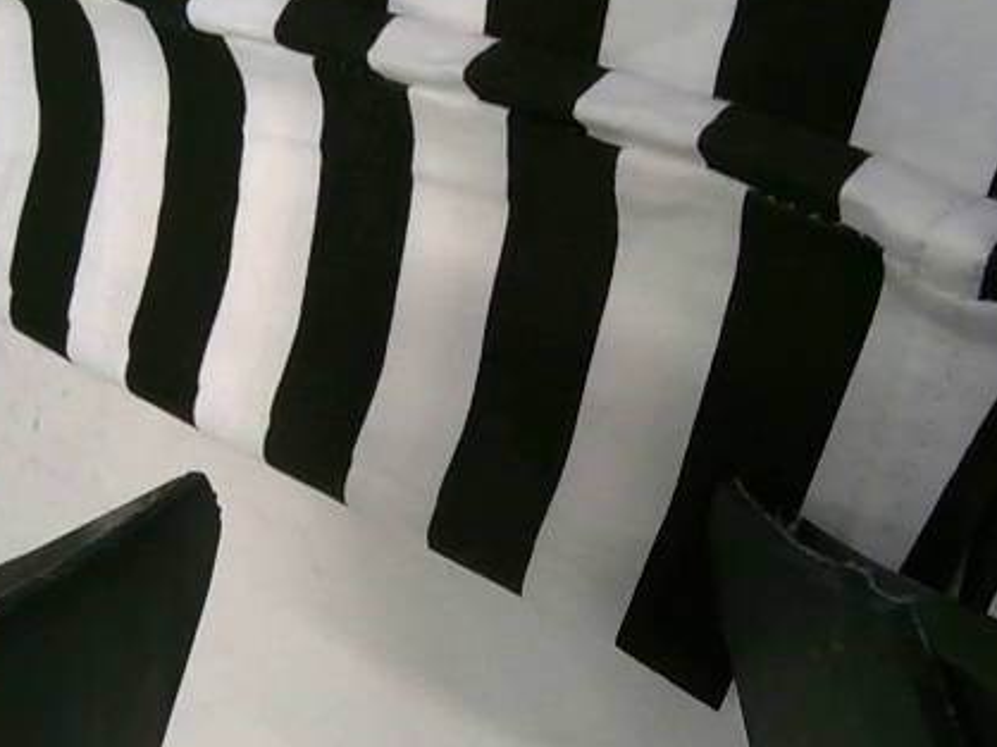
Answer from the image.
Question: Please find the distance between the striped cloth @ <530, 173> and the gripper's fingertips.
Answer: Roughly 54 millimeters.

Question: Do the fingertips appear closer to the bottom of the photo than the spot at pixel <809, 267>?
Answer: Yes.

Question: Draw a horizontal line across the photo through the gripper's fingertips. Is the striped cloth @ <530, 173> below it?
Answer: No.

